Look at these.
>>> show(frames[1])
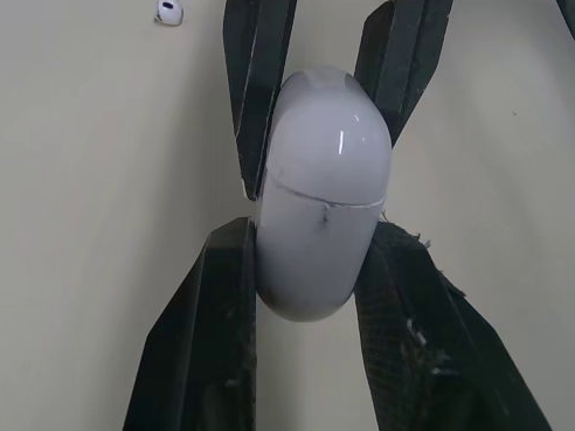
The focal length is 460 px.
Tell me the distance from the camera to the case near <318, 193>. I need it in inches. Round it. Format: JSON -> {"result_in": 3}
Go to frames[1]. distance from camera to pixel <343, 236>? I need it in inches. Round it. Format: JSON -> {"result_in": 3}
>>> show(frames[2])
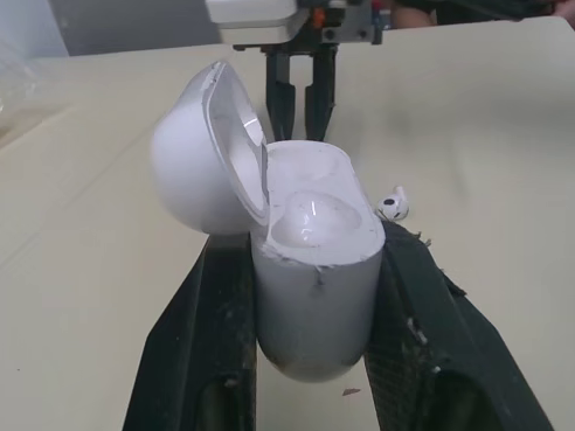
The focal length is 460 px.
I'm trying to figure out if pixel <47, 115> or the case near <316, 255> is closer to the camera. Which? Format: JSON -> {"result": "case near <316, 255>"}
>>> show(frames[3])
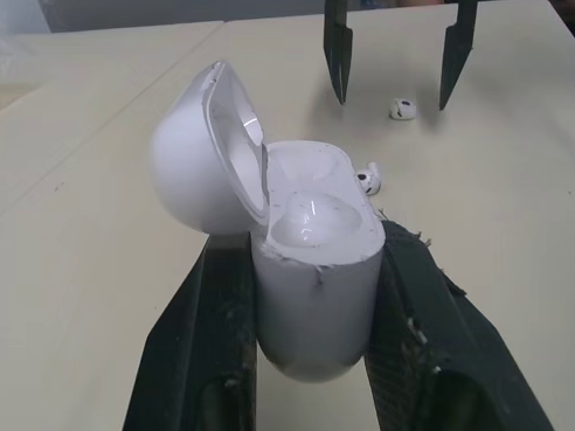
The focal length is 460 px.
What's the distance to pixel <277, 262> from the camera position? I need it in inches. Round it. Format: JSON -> {"result_in": 3}
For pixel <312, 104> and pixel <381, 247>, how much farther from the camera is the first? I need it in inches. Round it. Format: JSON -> {"result_in": 12}
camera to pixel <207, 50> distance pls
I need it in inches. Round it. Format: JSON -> {"result_in": 21}
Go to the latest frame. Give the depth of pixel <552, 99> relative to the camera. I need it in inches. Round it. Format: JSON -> {"result_in": 13}
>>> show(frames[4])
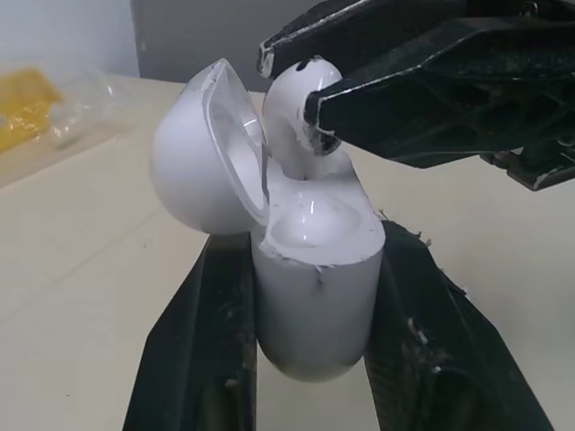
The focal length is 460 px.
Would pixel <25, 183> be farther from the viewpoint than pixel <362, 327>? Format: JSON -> {"result": true}
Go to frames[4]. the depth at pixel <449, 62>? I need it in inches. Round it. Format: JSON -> {"result_in": 3}
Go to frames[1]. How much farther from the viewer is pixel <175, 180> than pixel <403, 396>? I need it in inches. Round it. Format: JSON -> {"result_in": 5}
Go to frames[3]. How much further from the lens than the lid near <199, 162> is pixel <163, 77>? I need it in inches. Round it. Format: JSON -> {"result_in": 17}
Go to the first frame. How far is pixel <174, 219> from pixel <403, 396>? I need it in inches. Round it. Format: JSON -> {"result_in": 5}
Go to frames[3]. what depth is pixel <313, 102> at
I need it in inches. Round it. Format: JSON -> {"result_in": 15}
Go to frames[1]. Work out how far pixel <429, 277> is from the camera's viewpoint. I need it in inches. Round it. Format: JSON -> {"result_in": 3}
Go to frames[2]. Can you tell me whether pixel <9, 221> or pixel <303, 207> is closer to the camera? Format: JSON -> {"result": "pixel <303, 207>"}
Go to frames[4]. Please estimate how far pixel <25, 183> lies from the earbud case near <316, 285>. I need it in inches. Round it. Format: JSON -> {"result_in": 17}
